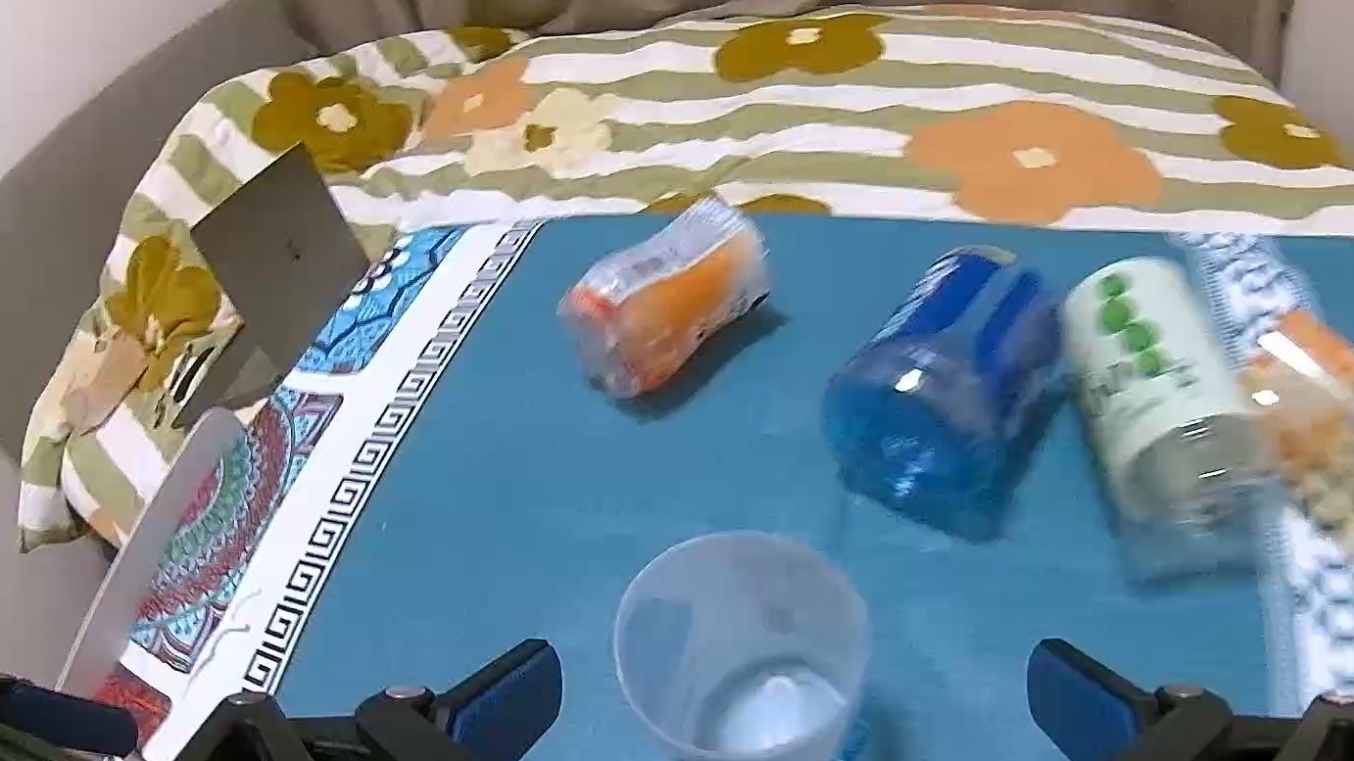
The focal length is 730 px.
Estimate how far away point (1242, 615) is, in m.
0.226
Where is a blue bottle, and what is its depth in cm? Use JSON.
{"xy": [939, 396], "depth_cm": 22.8}
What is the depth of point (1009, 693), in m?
0.225
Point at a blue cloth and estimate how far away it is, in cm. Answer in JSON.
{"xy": [603, 498], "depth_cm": 29.7}
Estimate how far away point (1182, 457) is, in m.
0.213
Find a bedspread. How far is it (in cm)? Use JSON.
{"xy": [778, 97], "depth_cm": 90.0}
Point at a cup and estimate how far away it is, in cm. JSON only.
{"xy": [743, 680], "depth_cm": 23.1}
